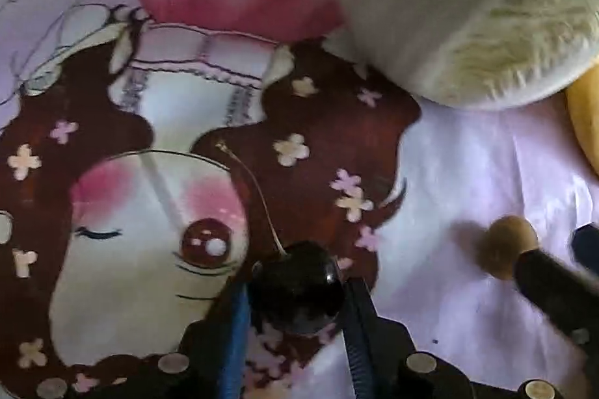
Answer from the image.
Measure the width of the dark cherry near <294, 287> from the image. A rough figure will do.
3 cm
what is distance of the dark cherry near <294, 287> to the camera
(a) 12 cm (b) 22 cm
a
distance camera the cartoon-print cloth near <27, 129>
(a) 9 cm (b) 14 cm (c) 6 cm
b
